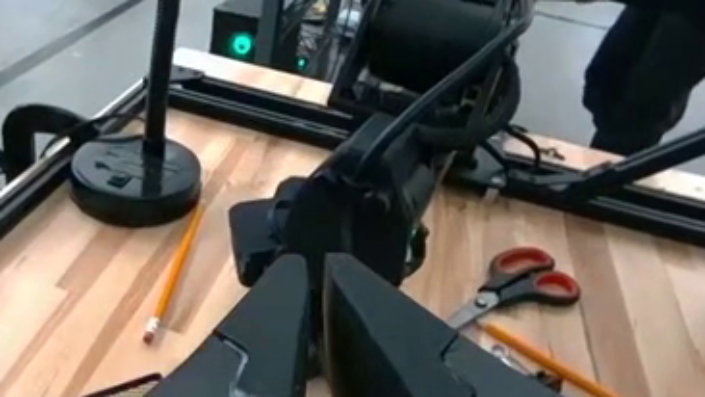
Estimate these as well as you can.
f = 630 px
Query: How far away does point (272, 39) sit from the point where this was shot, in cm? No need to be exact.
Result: 193 cm
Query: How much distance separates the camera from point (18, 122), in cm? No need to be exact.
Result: 61 cm
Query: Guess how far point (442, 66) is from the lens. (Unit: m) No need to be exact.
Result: 0.34 m
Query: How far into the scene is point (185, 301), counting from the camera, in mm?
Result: 501 mm
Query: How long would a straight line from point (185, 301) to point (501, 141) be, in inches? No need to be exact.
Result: 18 in
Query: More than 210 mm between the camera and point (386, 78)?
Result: yes
